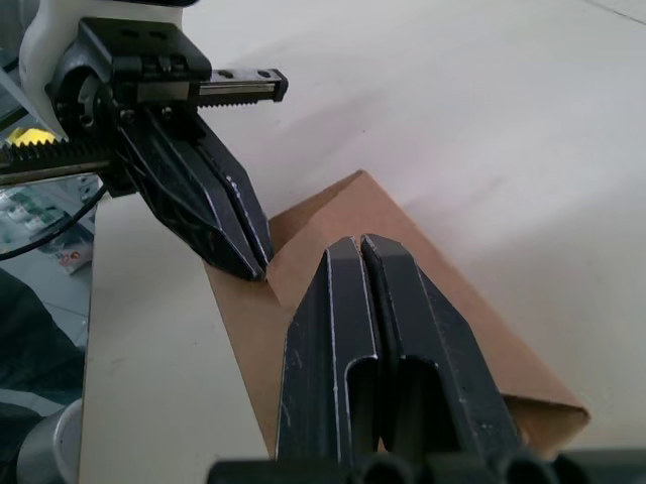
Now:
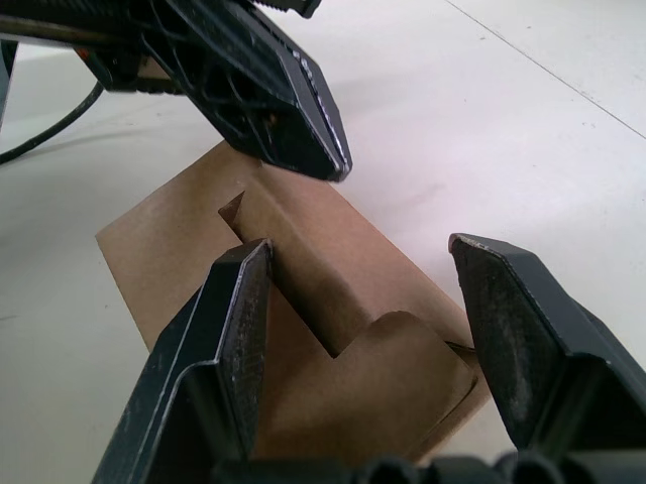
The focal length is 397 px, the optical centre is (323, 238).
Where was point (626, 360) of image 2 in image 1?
on the gripper
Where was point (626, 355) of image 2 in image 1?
on the gripper
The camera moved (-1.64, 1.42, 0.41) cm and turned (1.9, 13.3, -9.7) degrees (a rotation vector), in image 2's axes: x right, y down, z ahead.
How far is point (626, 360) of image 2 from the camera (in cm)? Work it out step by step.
Same point in image 1: it moves with the camera, so can't triangulate
Estimated depth: about 5.8 cm
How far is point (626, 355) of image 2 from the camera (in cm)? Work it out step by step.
Same point in image 1: it moves with the camera, so can't triangulate
Estimated depth: about 5.9 cm
